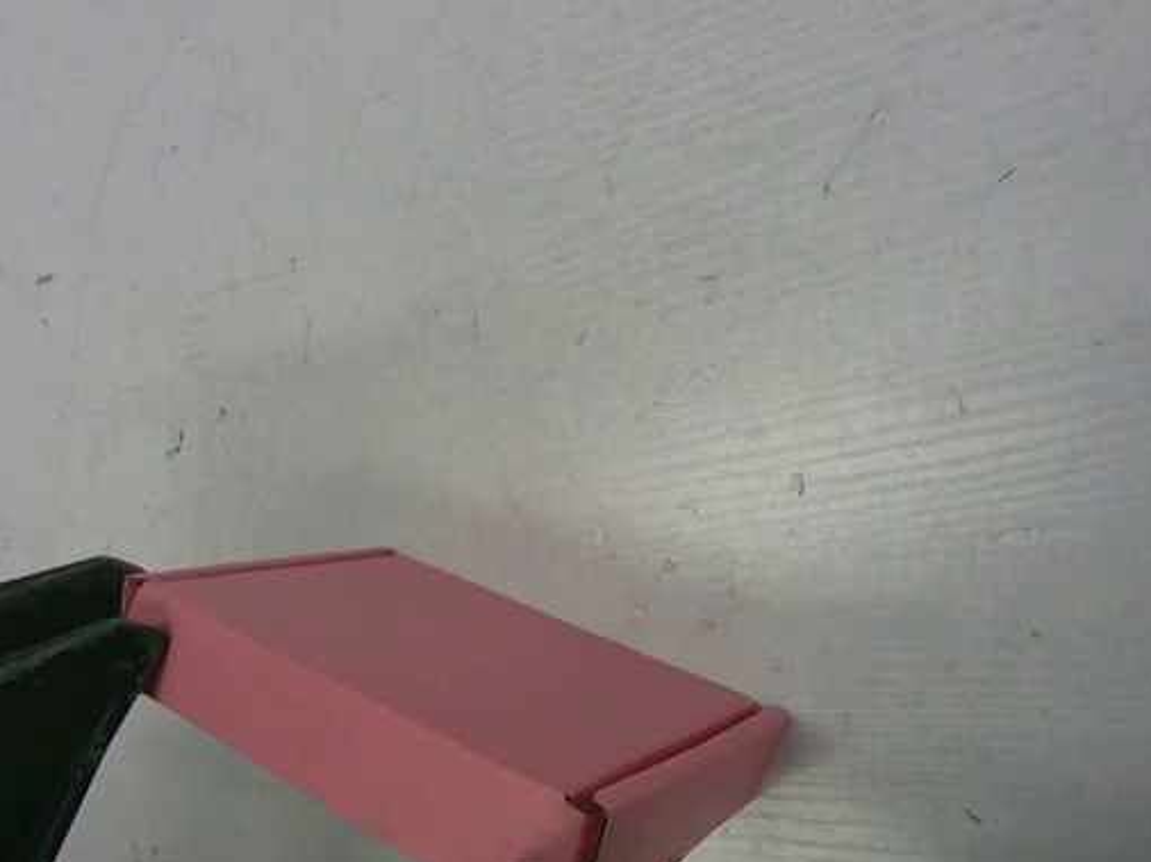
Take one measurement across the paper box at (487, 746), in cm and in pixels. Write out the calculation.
True size ≈ 13.1 cm
Edge pixels: (127, 598), (704, 835)
Size in the image = sqrt((704 - 127)^2 + (835 - 598)^2) = 624 px
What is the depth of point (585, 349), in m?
0.233
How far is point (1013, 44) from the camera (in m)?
0.183
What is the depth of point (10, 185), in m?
0.374
